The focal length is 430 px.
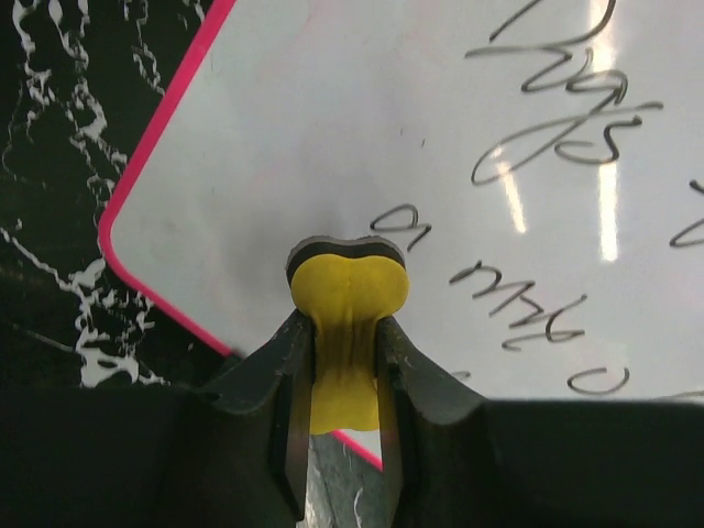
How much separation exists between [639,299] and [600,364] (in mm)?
38

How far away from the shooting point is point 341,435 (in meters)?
0.237

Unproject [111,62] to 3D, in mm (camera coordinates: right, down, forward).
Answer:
(-143, -122, 251)

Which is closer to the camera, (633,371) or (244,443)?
(244,443)

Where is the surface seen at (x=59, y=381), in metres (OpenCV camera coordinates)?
(-0.153, 0.059, 0.221)

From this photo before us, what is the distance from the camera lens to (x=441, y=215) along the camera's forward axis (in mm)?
193

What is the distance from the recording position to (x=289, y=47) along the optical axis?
0.170 metres

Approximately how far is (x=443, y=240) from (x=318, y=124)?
75mm

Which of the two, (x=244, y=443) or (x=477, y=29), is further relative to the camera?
(x=477, y=29)

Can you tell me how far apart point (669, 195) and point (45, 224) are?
0.309 metres

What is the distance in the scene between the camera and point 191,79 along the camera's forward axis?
175mm

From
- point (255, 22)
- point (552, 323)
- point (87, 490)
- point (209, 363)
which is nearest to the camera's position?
point (87, 490)

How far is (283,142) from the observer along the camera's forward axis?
18.3cm

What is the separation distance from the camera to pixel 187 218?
0.194m

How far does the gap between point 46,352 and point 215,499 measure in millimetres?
220

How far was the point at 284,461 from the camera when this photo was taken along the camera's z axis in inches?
3.24

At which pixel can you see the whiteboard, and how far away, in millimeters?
[330, 132], 181 millimeters

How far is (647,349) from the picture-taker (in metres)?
0.215

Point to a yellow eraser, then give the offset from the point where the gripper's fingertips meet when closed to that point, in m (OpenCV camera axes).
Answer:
(349,295), offset (0.001, -0.011, -0.022)
